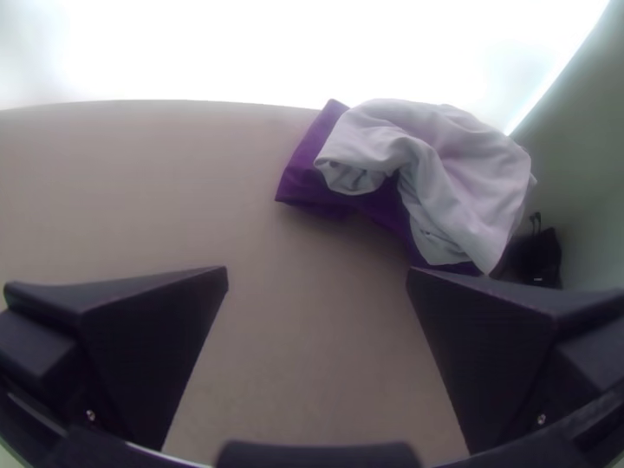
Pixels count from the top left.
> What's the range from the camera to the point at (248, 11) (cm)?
45.3 cm
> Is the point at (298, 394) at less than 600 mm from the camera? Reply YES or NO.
YES
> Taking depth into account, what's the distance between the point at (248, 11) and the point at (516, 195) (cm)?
56.1 cm
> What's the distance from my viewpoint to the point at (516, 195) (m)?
0.268 m
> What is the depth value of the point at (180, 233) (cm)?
33.5 cm
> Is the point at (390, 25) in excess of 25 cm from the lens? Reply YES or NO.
YES
